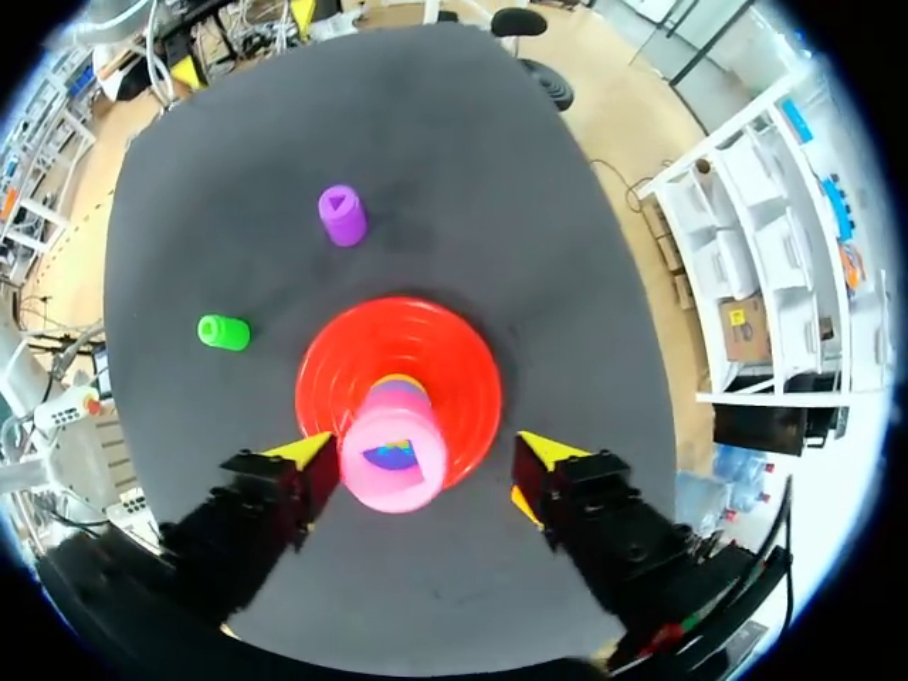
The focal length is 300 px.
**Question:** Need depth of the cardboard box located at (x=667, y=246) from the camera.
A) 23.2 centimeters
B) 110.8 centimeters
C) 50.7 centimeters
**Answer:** B

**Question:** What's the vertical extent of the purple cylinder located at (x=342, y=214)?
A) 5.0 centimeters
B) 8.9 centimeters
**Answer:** A

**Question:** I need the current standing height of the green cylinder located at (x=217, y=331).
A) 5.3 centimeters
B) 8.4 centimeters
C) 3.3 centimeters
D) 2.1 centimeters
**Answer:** A

